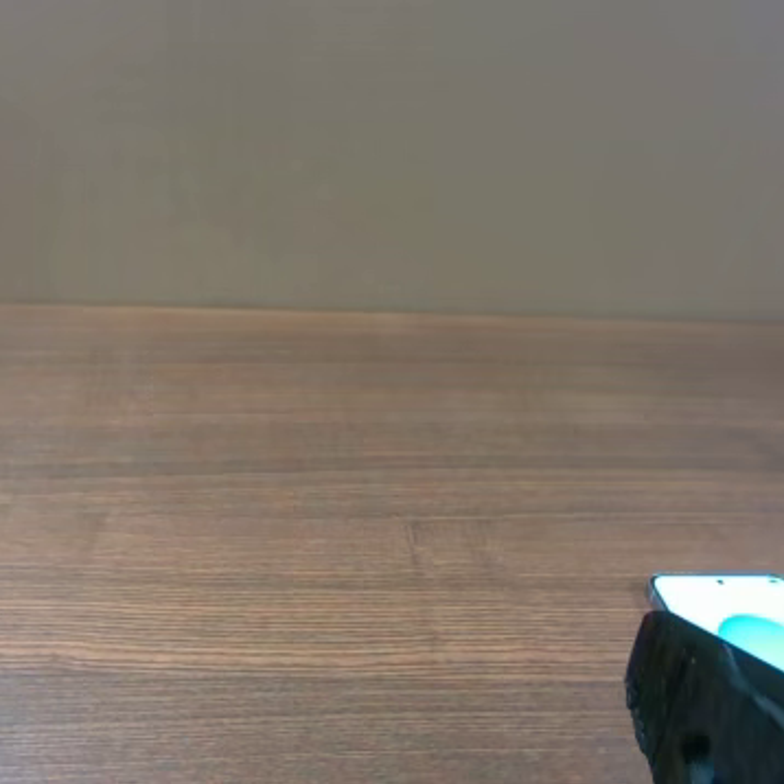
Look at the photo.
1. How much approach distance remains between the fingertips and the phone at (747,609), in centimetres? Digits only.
17.9
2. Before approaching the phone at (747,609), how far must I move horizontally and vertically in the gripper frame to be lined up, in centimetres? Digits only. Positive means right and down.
21.0, 16.0
